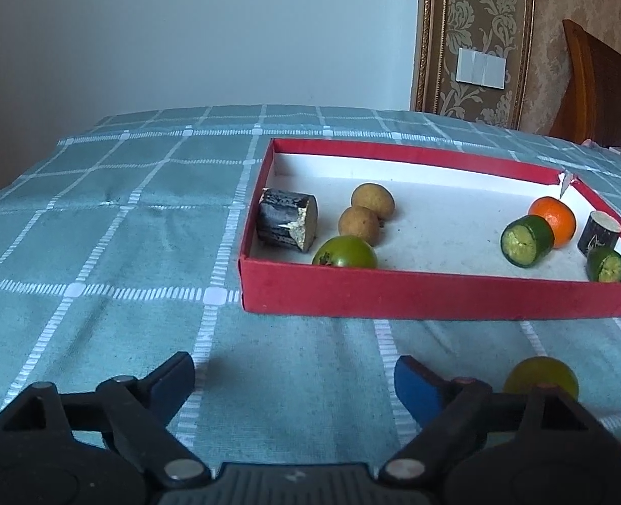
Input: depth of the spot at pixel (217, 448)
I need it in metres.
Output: 0.128
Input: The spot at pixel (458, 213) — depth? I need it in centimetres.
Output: 29.5
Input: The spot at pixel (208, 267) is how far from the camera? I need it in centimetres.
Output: 22.3
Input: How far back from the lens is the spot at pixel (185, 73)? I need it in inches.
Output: 28.1
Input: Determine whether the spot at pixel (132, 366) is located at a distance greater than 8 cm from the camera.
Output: Yep.
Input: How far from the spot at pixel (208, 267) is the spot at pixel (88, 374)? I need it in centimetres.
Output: 9.8
